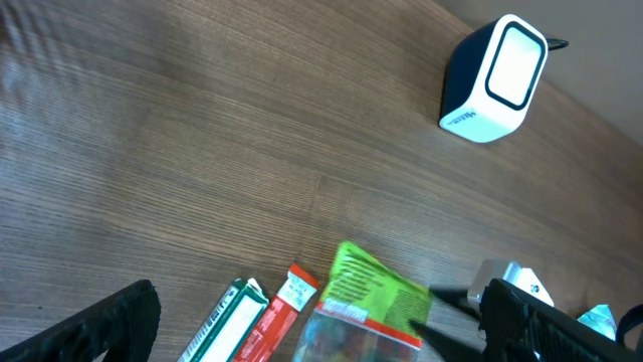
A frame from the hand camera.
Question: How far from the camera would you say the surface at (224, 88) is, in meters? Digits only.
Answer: 0.298

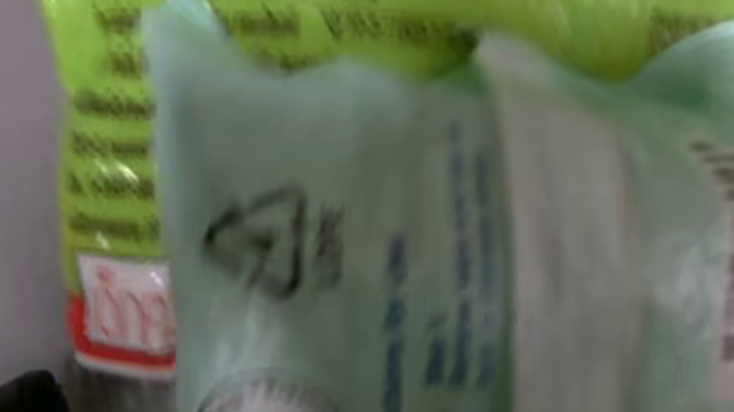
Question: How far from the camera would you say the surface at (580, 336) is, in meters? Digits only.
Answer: 0.072

